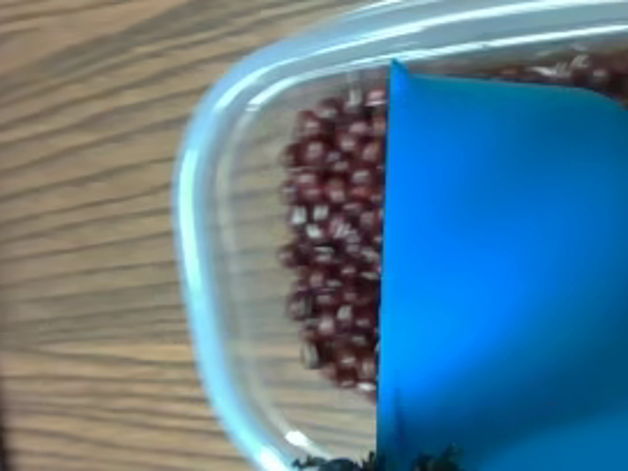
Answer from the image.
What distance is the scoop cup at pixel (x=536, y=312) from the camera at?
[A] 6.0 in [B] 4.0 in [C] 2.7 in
B
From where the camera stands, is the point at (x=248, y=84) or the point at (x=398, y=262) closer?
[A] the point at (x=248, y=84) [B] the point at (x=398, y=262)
B
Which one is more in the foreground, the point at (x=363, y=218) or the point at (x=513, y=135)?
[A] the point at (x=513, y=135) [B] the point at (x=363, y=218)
A
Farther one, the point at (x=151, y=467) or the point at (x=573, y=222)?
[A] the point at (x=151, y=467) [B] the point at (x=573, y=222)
A
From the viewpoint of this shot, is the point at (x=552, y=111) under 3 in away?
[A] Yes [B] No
B
